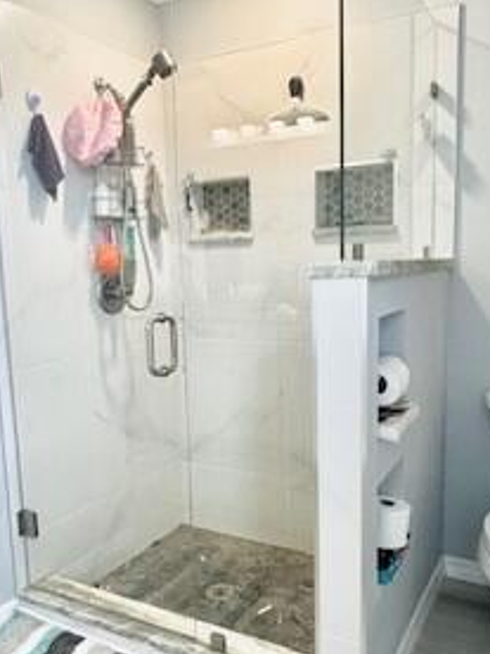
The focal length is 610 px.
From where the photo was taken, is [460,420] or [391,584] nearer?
[391,584]

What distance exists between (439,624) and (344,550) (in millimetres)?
893

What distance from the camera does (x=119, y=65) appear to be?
8.18ft

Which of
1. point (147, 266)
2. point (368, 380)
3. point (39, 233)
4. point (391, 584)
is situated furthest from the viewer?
point (147, 266)

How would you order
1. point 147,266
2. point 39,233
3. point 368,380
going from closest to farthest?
point 368,380
point 39,233
point 147,266

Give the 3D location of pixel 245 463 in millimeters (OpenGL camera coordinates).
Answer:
(-2, -622, -2703)

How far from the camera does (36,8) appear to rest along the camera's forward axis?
218 centimetres

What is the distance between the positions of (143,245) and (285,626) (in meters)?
1.60

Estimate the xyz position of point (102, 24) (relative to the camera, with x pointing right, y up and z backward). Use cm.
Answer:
(-57, 119, -247)

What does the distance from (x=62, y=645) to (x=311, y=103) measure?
2109mm

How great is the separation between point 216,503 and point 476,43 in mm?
2120

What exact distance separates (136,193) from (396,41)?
114 centimetres

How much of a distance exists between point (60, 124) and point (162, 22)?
805 mm

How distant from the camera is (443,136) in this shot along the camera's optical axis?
2.23m

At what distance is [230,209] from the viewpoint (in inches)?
102

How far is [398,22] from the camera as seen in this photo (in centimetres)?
217

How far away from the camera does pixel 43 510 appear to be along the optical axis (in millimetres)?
2243

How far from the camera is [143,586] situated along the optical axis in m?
2.35

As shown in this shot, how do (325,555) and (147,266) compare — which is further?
(147,266)

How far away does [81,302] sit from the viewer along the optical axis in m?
2.40

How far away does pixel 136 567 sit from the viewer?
253 centimetres

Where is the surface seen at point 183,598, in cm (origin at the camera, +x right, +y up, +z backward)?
(-23, -103, -223)

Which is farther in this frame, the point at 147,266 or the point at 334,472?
the point at 147,266
